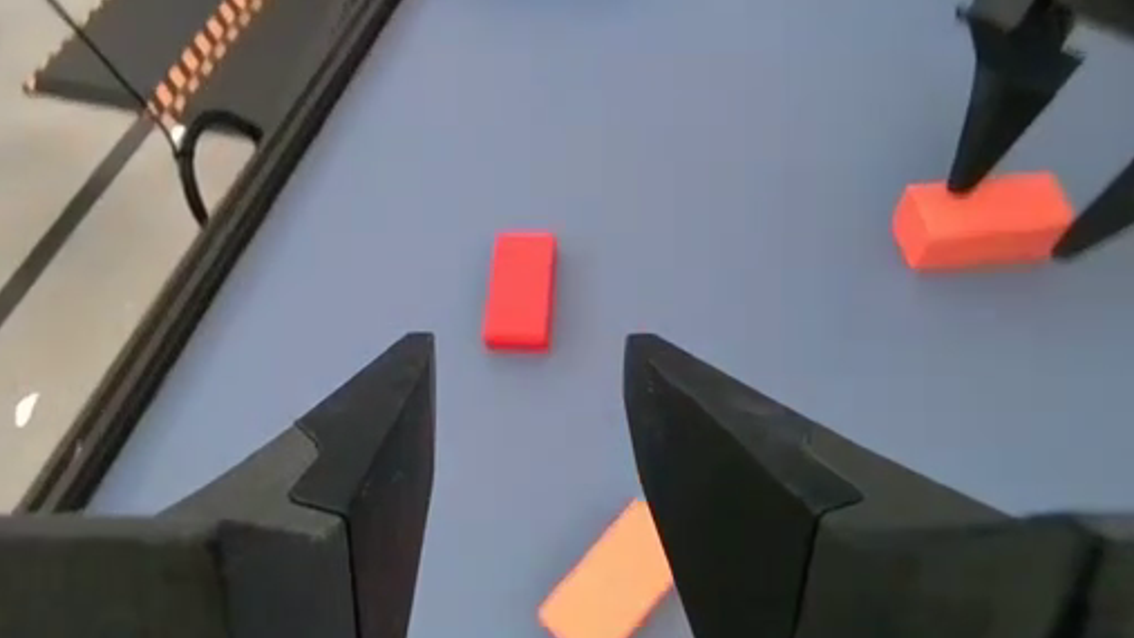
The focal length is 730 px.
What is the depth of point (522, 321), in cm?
34.6
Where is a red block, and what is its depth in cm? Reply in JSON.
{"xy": [522, 289], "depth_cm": 35.5}
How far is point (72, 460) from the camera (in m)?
0.341
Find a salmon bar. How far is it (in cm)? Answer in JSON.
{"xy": [605, 578], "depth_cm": 27.5}
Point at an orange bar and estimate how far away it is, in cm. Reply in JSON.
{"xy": [978, 222], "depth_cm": 32.3}
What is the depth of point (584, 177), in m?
0.405
